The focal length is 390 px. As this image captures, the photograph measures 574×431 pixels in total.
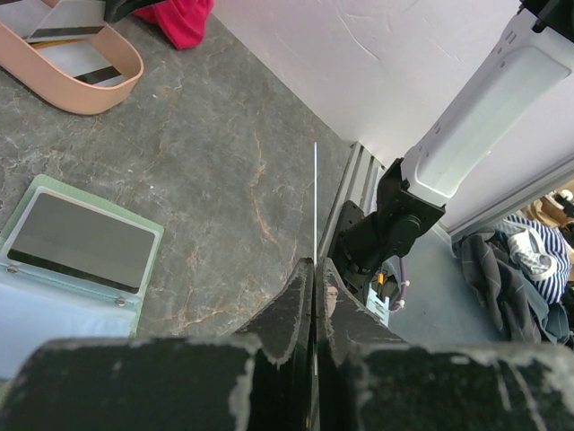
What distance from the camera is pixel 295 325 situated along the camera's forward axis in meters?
0.082

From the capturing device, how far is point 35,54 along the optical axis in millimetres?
330

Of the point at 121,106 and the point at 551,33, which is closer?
the point at 551,33

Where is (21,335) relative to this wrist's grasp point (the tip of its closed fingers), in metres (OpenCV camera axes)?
(-0.173, 0.054, 0.101)

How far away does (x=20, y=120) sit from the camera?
339 mm

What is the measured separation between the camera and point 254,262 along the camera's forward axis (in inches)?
16.43

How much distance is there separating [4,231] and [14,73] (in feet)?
0.490

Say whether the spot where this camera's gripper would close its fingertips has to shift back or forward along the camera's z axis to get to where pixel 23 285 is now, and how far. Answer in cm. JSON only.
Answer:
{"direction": "forward", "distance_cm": 11.6}

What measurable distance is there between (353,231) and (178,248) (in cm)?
23.3

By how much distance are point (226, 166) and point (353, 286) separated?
214mm

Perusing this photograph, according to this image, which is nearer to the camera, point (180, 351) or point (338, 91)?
point (180, 351)

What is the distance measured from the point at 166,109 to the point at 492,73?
349mm

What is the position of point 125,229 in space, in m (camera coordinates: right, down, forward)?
(-0.128, 0.011, 0.320)

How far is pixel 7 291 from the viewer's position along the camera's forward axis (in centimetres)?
25.8

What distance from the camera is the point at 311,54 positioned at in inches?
27.12

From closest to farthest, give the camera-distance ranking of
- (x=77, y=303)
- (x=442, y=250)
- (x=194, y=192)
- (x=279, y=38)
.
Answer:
(x=77, y=303), (x=194, y=192), (x=279, y=38), (x=442, y=250)

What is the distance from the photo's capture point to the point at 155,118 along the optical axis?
44.2 centimetres

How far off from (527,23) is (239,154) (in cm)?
33.7

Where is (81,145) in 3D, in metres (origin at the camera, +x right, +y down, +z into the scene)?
(-0.183, -0.063, 0.362)

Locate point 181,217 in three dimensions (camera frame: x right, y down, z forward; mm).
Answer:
(-102, 2, 390)

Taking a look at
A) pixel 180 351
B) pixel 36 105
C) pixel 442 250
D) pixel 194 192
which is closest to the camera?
pixel 180 351

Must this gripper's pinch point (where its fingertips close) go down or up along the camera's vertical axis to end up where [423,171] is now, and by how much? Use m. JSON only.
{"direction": "up", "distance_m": 0.066}

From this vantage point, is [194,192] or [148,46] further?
[148,46]

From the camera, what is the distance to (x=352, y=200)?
62.6 cm

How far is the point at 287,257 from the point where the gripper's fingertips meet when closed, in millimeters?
307

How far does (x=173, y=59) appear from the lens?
0.523 m

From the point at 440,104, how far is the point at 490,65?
0.358 m
